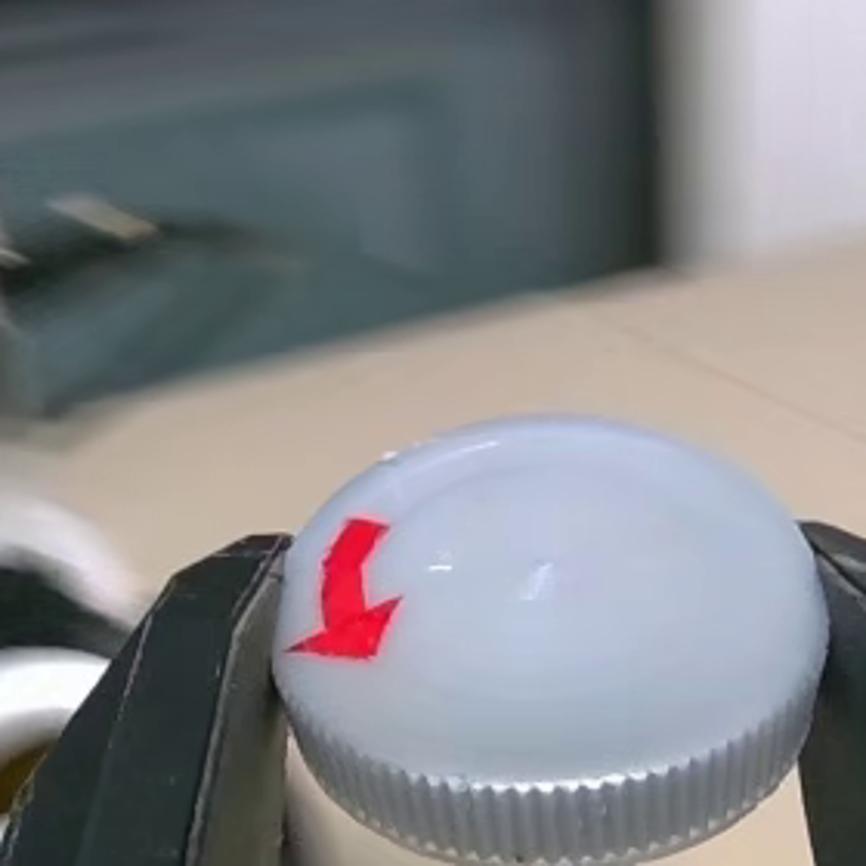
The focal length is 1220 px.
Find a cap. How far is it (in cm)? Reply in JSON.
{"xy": [555, 623], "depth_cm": 10.8}
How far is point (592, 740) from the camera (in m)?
0.099
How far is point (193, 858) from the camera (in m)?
0.080
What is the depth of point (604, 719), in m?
0.100
